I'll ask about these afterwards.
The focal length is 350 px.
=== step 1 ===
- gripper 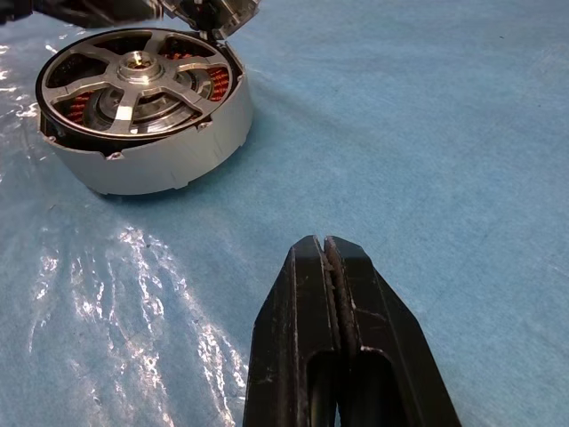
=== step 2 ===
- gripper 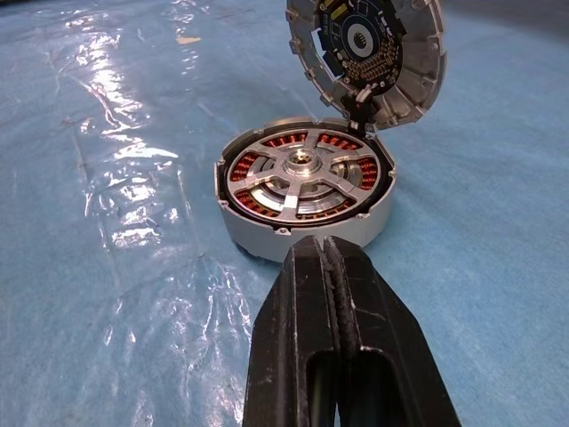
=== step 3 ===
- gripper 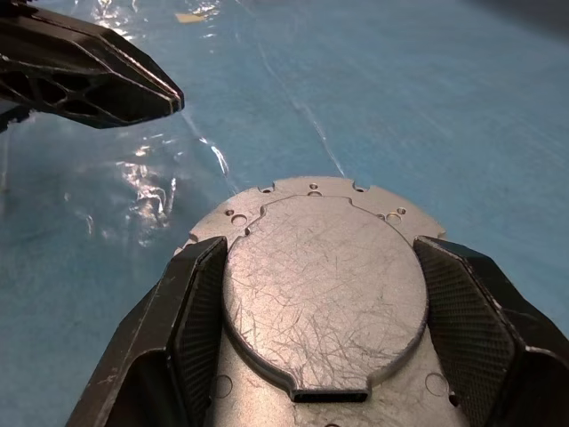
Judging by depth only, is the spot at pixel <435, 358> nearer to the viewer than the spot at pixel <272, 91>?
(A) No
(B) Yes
(B) Yes
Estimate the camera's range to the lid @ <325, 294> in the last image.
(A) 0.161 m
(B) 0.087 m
(B) 0.087 m
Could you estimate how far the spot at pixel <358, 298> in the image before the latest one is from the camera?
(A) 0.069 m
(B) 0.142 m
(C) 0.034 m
(A) 0.069 m
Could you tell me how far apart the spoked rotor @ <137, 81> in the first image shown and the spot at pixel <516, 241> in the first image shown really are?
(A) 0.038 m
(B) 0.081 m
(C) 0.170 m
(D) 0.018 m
(C) 0.170 m
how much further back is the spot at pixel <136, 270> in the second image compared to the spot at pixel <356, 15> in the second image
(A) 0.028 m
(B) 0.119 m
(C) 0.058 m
(A) 0.028 m
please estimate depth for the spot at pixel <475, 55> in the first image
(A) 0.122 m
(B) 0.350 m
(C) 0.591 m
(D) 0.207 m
(D) 0.207 m
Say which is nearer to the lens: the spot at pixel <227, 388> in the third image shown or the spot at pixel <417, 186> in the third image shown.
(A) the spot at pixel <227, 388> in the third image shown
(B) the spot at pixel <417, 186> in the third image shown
(A) the spot at pixel <227, 388> in the third image shown
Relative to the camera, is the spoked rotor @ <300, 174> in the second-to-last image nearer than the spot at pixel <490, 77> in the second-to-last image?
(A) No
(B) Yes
(B) Yes
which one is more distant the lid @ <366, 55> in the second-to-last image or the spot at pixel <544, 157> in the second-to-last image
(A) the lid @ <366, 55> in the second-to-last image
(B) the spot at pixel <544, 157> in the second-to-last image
(B) the spot at pixel <544, 157> in the second-to-last image
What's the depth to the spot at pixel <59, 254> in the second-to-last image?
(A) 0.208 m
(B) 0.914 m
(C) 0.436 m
(A) 0.208 m
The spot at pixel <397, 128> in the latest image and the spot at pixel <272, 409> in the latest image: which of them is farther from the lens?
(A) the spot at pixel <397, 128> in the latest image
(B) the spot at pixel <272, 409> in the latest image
(A) the spot at pixel <397, 128> in the latest image
